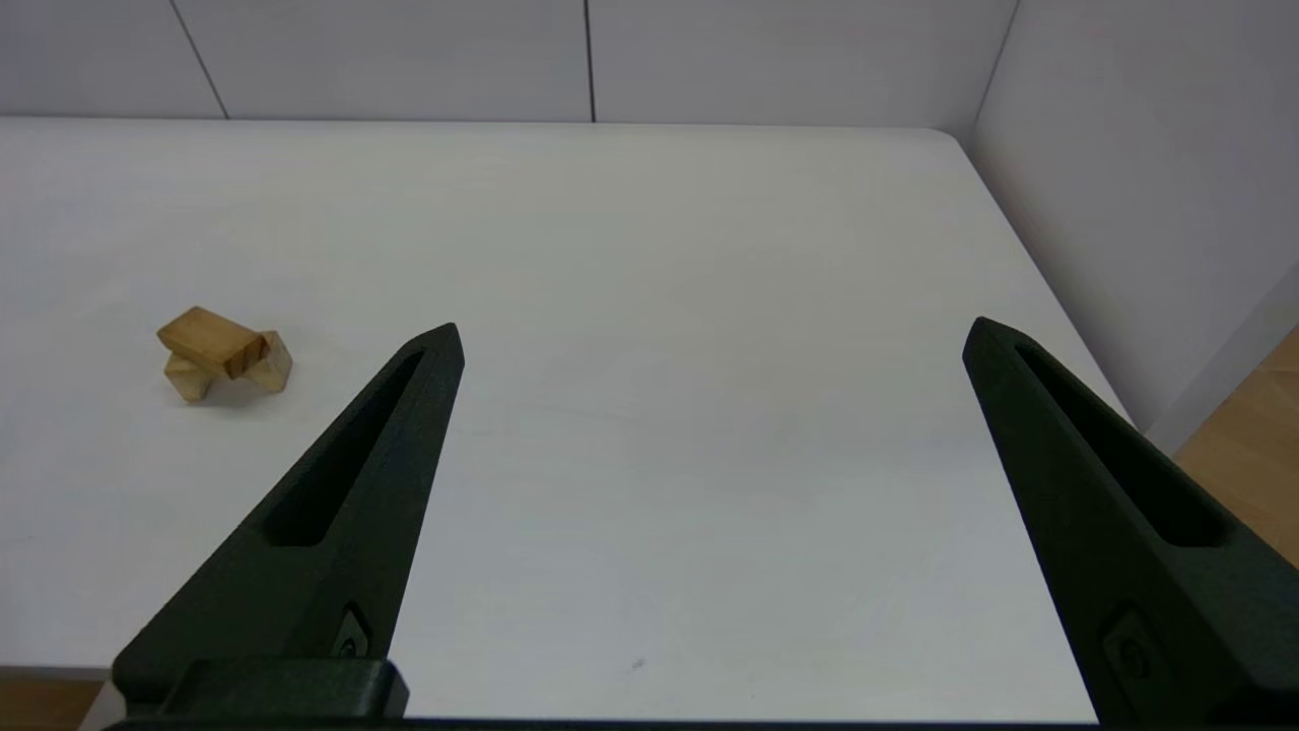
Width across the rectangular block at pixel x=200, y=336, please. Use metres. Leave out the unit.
0.031

